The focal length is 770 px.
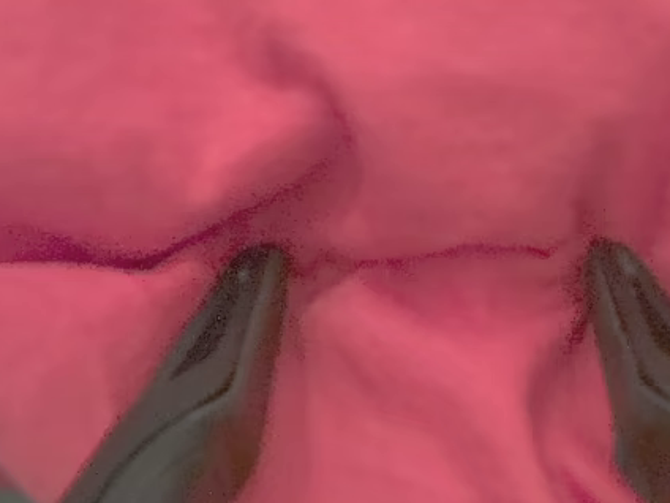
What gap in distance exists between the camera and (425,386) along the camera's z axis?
94 millimetres

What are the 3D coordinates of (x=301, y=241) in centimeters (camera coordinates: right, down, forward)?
(-0.4, -0.1, 10.5)

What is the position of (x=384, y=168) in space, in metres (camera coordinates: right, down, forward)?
(0.006, -0.010, 0.095)

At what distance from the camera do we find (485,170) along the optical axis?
95 mm

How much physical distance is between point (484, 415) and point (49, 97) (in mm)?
64

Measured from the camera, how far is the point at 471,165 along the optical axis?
95 mm

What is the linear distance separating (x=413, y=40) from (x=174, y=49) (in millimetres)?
30

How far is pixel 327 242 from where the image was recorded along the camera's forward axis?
10.3 cm

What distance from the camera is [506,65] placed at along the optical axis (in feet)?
0.313

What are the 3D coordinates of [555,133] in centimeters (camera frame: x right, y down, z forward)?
(2.8, -1.5, 9.6)

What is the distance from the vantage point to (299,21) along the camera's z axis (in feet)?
0.316

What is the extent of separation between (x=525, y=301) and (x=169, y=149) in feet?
0.163

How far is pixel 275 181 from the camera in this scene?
0.324ft

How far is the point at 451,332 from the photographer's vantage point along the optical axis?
3.86 inches

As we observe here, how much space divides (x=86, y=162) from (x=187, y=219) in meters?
0.014

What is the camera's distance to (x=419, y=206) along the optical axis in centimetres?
9.7
